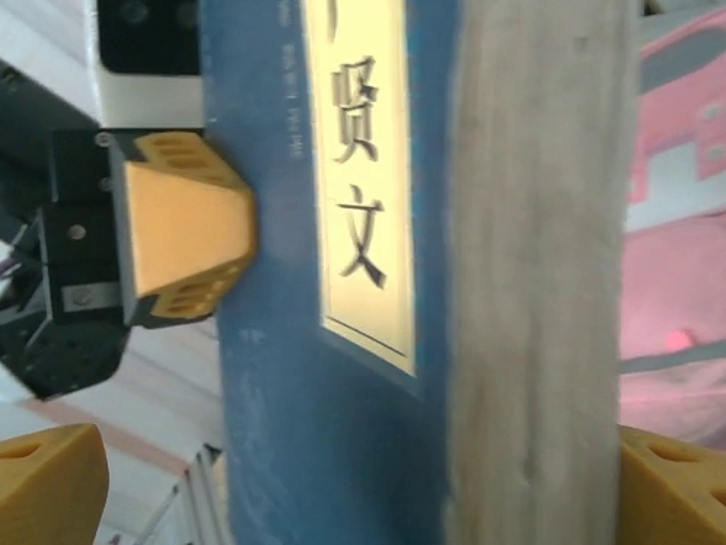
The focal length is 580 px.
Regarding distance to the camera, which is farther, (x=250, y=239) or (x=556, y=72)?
(x=250, y=239)

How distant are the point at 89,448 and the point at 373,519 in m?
0.046

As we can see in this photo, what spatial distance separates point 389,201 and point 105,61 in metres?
0.146

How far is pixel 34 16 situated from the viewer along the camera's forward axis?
2.037 feet

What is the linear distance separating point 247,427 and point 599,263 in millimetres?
111

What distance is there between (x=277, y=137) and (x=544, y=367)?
72mm

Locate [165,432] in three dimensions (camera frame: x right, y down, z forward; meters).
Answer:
(-0.290, 0.234, 0.839)

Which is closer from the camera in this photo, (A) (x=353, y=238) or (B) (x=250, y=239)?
(A) (x=353, y=238)

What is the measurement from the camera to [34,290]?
0.291 metres

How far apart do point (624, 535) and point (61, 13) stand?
749 millimetres

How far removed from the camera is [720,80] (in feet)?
1.281

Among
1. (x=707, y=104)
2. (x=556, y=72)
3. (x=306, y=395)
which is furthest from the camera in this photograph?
(x=707, y=104)

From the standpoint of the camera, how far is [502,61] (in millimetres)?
63

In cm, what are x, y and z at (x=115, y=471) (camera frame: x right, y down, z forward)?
(-35.7, 28.7, 82.5)

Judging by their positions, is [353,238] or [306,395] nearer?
[353,238]

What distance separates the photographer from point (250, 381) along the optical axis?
14.7cm

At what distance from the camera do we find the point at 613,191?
0.066 m

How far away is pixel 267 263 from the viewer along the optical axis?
0.129 metres

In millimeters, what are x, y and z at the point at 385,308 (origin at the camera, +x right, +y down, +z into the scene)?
(3, 5, 84)

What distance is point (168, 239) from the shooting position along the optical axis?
0.136 m

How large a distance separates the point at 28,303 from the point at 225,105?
0.659 feet

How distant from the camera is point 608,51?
6.3 cm

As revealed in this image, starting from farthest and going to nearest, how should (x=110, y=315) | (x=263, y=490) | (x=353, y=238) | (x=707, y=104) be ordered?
(x=707, y=104)
(x=110, y=315)
(x=263, y=490)
(x=353, y=238)
